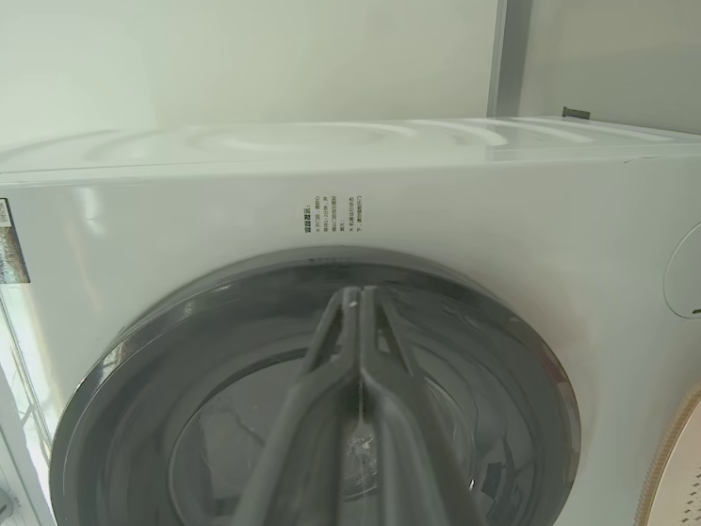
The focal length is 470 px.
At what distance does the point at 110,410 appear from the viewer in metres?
0.39

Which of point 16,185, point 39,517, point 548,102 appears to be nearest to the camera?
point 16,185

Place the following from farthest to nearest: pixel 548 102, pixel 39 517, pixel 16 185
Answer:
1. pixel 548 102
2. pixel 39 517
3. pixel 16 185

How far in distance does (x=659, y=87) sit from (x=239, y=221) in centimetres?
59.5

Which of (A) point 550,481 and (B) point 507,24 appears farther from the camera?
(B) point 507,24

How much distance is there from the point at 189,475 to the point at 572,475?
15.30 inches

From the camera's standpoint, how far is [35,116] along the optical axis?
90.3 centimetres

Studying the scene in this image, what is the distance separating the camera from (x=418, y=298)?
384 millimetres

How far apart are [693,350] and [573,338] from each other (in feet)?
0.47

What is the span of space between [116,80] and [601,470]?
3.278 feet

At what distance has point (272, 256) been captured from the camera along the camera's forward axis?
0.38 m

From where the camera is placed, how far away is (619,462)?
494 mm

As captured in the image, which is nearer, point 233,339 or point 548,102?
point 233,339

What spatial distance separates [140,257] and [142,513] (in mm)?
253

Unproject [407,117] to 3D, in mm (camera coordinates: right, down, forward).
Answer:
(117, -297, 961)

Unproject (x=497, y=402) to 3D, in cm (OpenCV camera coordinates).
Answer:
(14.1, 13.4, 42.9)

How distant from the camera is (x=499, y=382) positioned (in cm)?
42.0

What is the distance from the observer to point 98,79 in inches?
35.16

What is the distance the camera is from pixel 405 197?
0.38 metres

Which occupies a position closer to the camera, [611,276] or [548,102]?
[611,276]

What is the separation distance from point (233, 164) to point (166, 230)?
0.243 ft

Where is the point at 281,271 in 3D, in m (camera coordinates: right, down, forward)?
(-0.054, 0.007, 0.365)

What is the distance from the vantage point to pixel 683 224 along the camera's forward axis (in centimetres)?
41.5
